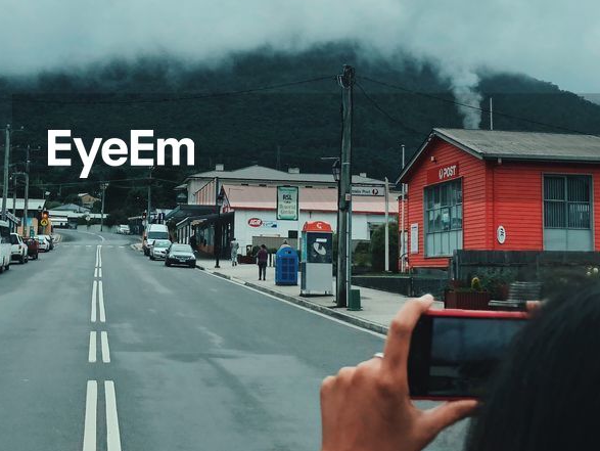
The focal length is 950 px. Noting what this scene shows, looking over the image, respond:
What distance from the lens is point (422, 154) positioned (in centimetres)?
3734

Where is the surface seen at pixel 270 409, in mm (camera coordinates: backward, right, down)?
(-10480, -337, 1977)

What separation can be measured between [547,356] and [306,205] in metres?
71.9

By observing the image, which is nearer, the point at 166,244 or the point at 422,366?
the point at 422,366

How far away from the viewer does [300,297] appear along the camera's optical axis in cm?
3087

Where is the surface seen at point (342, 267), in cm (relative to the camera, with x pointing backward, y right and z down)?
(-2608, 113, 111)

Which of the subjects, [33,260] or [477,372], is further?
[33,260]

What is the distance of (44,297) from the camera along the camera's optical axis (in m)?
27.7

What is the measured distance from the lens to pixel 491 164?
30791 millimetres

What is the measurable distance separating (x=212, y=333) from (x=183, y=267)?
3885 centimetres

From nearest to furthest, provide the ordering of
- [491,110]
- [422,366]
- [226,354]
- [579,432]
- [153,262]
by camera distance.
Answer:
[579,432]
[422,366]
[226,354]
[491,110]
[153,262]

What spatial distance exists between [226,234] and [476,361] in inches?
2953

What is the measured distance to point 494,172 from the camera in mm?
30854

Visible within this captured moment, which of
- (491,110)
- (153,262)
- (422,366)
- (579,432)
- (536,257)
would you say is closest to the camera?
(579,432)

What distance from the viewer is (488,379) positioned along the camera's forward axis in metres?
1.42

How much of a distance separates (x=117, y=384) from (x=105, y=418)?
233 centimetres

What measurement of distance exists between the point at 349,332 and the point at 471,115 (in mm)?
57143

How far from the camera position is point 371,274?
4530cm

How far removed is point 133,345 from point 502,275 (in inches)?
520

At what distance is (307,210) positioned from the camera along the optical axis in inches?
2809

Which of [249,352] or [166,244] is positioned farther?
[166,244]

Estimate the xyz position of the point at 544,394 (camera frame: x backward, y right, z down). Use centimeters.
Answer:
(-116, 28, 19)

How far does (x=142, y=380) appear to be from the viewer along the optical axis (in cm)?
1243
